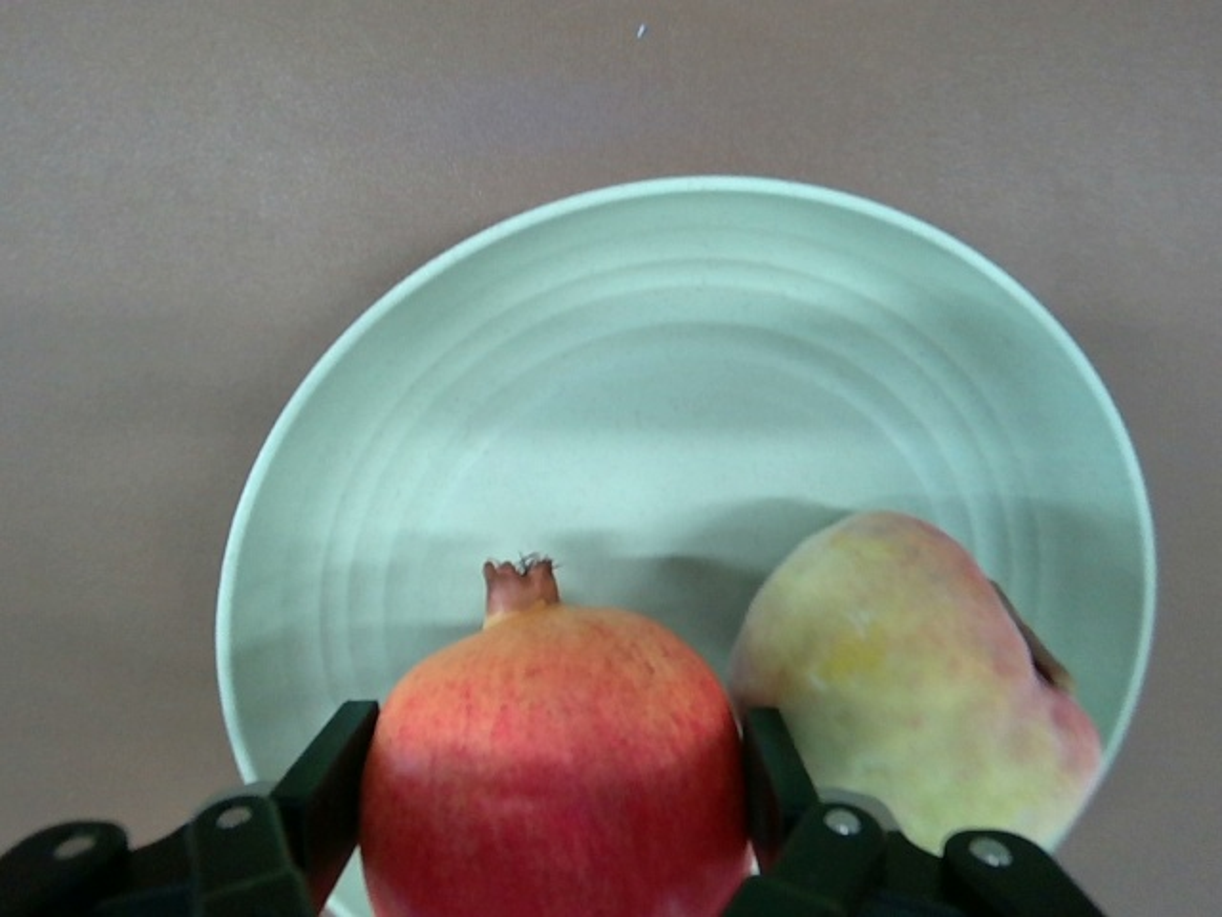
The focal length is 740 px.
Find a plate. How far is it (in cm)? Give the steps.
Pixel: (671, 363)
Edges: (246, 485), (1139, 470)
Size in pixels = √((1139 − 246)² + (485 − 470)²) = 893 px
Actual size ≈ 20.3 cm
Depth = focal length × actual size / size in pixels = 740 × 20.3 / 893 = 16.8 cm
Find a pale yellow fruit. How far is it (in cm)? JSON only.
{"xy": [915, 688], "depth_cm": 14.5}
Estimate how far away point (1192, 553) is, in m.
0.211
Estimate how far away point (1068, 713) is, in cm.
15.5
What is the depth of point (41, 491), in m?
0.182
